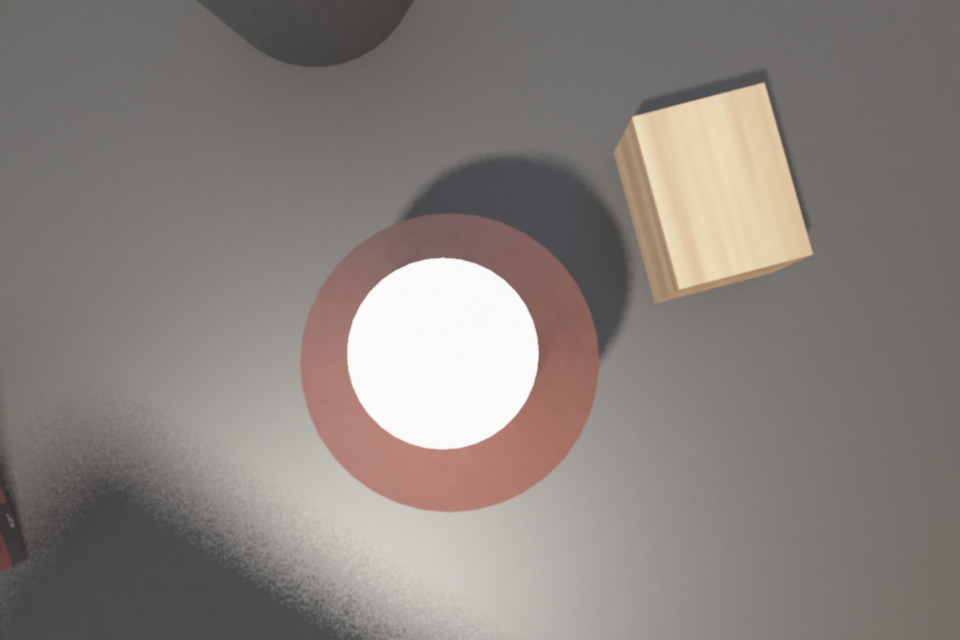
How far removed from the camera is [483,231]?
23.1cm

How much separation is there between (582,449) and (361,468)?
0.358 ft

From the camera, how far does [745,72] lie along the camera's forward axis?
13.09 inches

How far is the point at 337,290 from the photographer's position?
22.9 centimetres

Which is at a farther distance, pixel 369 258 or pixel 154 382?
pixel 154 382

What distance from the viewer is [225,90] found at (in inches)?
13.09

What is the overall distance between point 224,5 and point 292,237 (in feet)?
0.27

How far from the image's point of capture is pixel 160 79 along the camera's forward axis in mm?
333

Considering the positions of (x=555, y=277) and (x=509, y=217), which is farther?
(x=509, y=217)

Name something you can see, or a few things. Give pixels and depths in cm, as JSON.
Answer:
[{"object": "bottle", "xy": [449, 362], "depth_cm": 19.4}]

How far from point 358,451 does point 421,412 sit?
3.5 cm

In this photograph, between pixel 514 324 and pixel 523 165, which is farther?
pixel 523 165

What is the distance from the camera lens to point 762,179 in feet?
0.95

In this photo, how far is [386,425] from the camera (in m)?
0.19

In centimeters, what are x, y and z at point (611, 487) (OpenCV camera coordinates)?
(3.5, 4.4, 32.5)

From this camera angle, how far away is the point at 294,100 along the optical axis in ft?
1.09

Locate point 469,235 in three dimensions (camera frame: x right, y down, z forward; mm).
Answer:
(-2, -16, 228)

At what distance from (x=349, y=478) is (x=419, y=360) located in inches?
5.45
